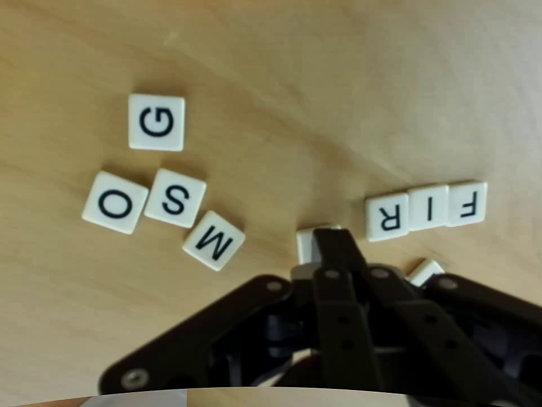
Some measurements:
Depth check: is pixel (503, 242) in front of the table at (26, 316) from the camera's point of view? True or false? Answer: false
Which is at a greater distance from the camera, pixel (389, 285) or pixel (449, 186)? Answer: pixel (449, 186)
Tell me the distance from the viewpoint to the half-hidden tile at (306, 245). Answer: 174 mm
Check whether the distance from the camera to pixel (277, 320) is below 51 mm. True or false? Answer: false
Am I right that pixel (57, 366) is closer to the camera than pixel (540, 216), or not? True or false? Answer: true
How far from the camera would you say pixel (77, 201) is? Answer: 148 mm
